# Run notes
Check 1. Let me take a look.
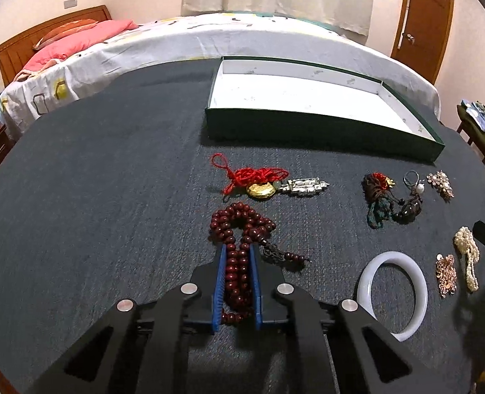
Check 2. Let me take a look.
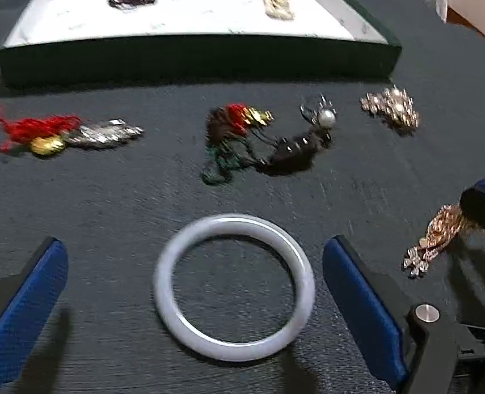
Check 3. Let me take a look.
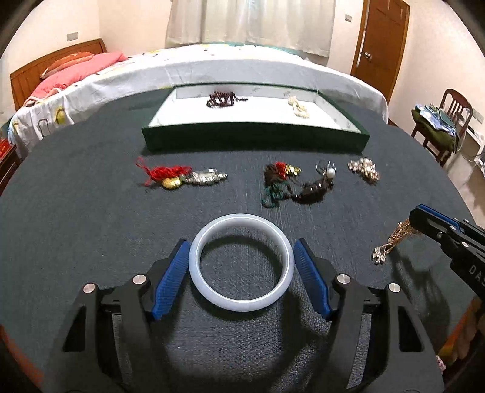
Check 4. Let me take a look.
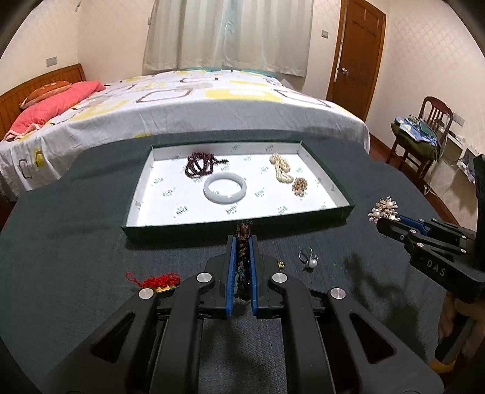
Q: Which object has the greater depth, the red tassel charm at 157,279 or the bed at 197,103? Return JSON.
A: {"value": "bed"}
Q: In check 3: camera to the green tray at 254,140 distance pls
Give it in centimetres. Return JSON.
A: {"value_cm": 22.9}
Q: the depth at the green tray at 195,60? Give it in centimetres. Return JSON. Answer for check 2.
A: {"value_cm": 23.0}
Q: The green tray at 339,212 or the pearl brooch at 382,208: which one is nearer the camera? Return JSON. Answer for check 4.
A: {"value": "pearl brooch"}
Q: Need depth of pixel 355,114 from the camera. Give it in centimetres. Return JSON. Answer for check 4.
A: {"value_cm": 206.6}
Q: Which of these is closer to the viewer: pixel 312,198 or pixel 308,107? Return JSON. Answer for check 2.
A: {"value": "pixel 312,198"}
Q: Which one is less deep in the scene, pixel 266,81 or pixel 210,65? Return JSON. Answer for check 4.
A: {"value": "pixel 266,81"}
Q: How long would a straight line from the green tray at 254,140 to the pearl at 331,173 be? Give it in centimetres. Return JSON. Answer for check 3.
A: {"value_cm": 10.2}
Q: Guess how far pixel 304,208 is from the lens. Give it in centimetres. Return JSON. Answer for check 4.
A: {"value_cm": 28.6}
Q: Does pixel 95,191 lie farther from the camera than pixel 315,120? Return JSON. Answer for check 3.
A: {"value": false}
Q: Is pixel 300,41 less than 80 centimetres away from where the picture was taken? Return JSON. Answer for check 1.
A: {"value": true}
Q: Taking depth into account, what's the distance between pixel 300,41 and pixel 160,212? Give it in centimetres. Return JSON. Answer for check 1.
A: {"value_cm": 54.4}
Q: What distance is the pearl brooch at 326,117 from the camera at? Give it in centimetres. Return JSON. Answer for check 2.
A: {"value_cm": 21.7}
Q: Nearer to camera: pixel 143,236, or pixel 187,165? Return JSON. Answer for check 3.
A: {"value": "pixel 143,236"}
